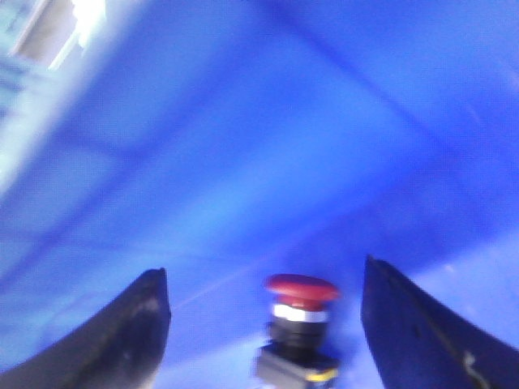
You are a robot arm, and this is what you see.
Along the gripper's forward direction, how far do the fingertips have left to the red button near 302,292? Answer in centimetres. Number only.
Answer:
7.5
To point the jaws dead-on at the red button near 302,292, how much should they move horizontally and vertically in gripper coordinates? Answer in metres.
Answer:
right: 0.019 and down: 0.052
